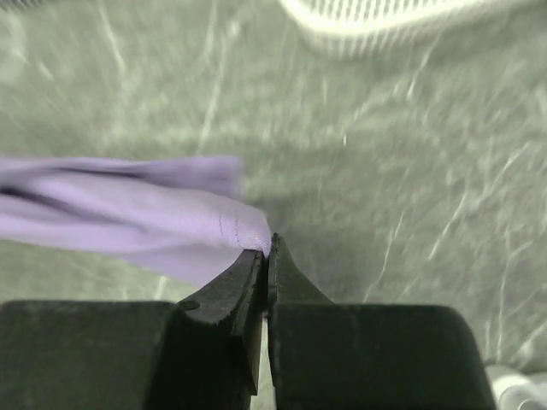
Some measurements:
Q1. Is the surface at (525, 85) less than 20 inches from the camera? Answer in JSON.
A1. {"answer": true}

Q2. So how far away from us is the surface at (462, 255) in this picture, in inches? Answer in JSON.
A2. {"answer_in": 13.8}

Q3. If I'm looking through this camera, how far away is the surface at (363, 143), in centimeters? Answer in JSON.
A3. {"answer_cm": 36.9}

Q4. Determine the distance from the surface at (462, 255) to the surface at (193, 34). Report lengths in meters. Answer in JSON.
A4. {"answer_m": 0.392}

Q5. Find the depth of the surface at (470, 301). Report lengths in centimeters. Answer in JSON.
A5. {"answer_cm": 34.5}

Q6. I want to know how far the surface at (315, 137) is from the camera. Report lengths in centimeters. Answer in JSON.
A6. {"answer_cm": 37.3}

